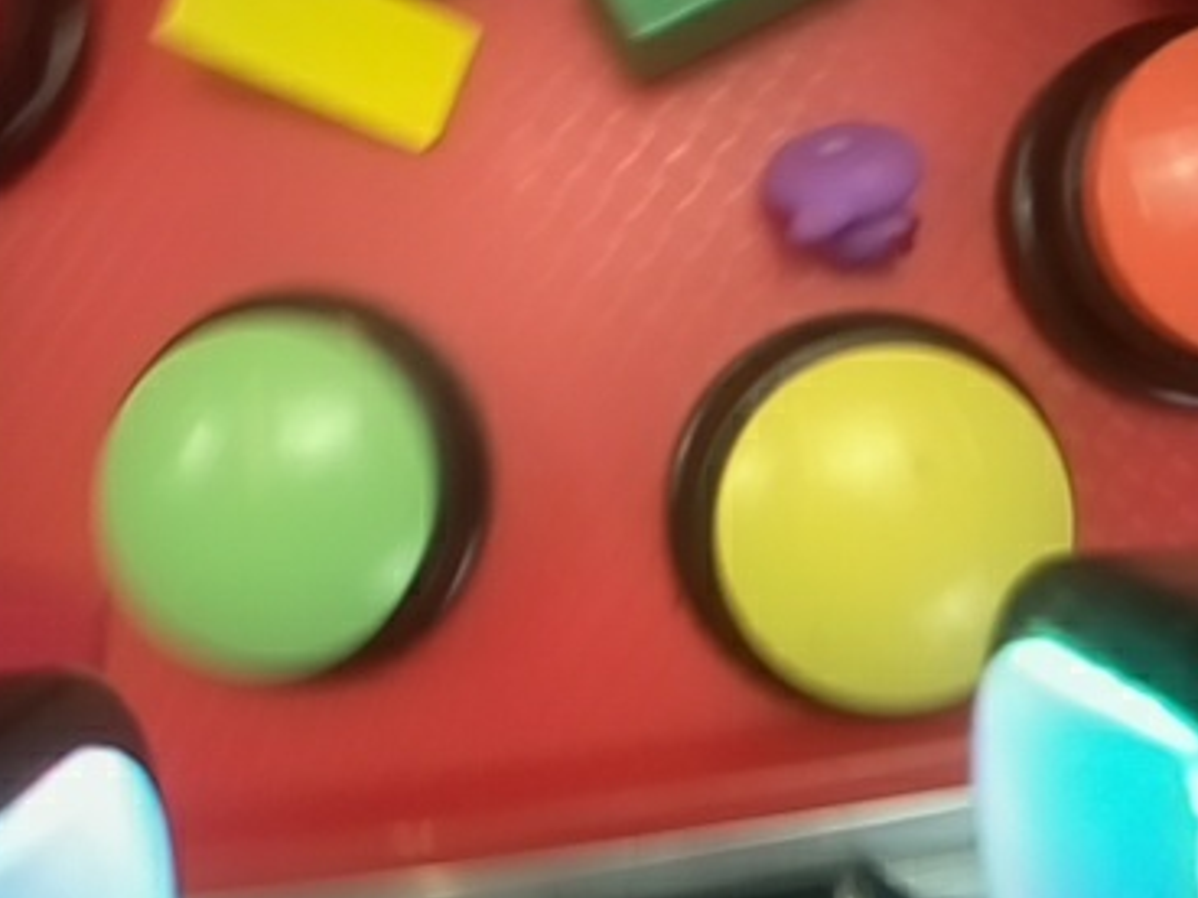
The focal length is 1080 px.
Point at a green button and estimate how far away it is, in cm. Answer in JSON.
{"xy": [271, 463], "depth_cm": 21.5}
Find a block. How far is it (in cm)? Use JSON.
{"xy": [271, 11], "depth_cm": 23.7}
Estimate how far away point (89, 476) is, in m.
0.254
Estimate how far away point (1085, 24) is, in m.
0.247
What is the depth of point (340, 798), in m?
0.245
